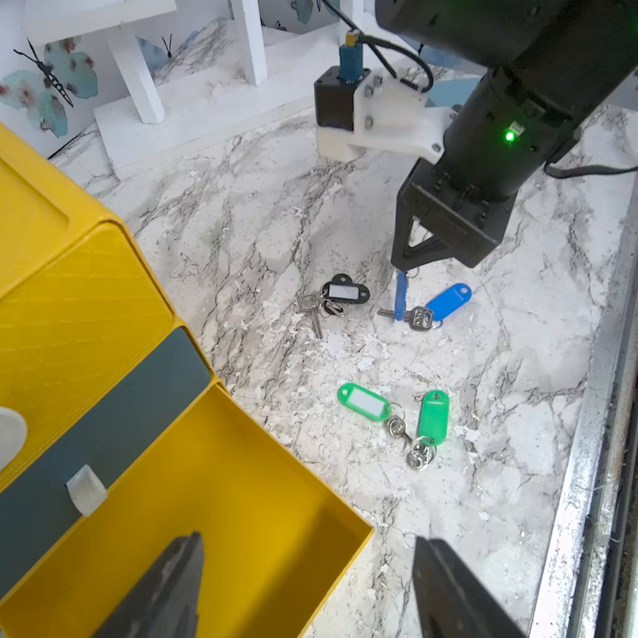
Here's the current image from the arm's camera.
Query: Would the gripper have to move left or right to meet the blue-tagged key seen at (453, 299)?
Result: Right
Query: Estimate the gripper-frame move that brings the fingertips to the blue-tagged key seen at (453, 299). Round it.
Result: 14 cm right, then 4 cm down, then 27 cm forward
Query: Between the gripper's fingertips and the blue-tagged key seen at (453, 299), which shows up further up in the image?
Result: The blue-tagged key seen at (453, 299)
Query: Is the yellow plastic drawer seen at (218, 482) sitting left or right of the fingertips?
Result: Left
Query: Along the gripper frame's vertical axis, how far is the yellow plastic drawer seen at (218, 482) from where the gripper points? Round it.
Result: 15 cm down
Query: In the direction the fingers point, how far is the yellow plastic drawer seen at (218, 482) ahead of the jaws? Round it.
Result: Approx. 16 cm
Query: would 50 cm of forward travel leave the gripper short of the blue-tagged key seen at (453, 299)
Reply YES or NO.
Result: NO
